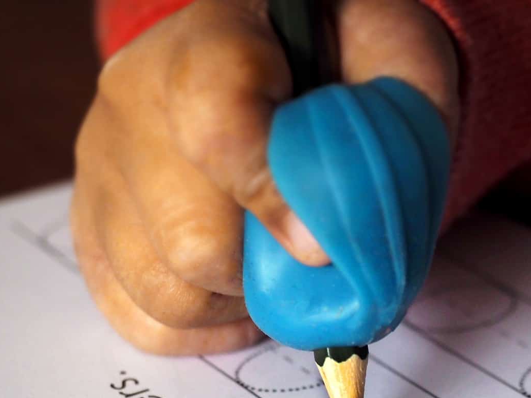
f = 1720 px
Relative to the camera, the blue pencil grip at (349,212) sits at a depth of 248 millimetres.
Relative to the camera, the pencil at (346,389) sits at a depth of 276 millimetres.
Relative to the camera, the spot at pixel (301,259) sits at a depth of 257 millimetres.
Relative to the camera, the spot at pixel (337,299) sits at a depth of 261 millimetres.
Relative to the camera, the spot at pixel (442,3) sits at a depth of 297 millimetres.
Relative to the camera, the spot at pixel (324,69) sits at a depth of 267 millimetres.
